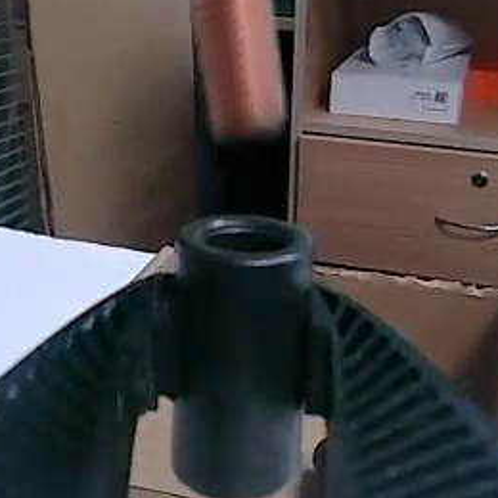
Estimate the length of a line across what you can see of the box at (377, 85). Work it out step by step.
Actual size ~ 14.9 cm
Edges: (332, 84), (462, 89)
Size in the image = sqrt((462 - 332)**2 + (89 - 84)**2) = 130 px
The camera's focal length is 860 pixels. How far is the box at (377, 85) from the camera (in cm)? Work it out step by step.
Depth = focal length * actual size / size in the image = 860 * 14.9 / 130 = 98.6 cm
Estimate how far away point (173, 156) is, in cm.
118.8
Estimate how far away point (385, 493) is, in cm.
8.8
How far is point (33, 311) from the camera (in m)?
0.40
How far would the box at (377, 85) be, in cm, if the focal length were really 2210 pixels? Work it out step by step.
Depth = focal length * actual size / size in the image = 2210 * 14.9 / 130 = 253.3 cm
